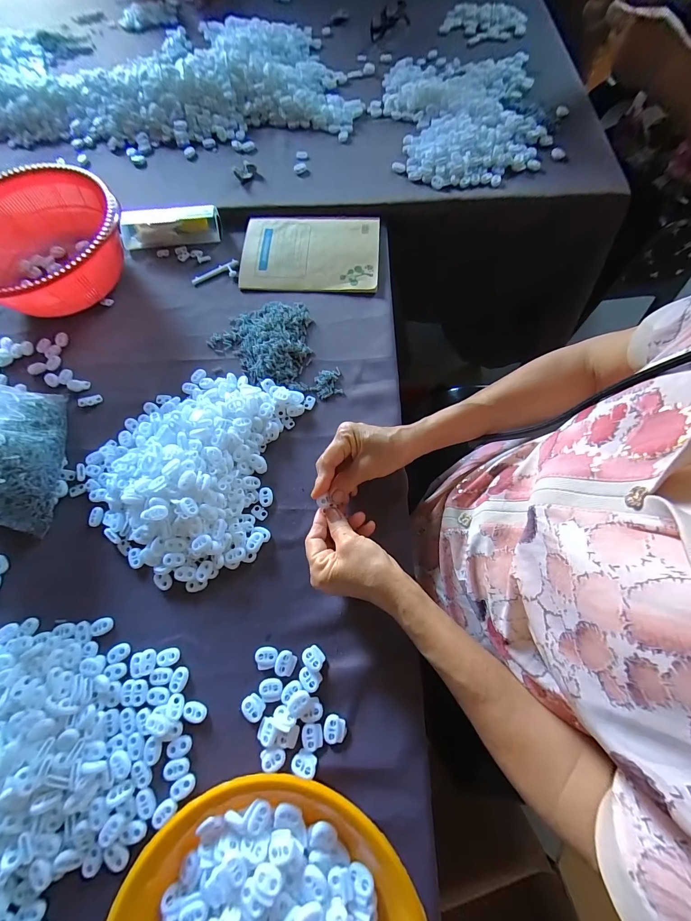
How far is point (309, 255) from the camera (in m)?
0.504
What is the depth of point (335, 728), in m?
0.309
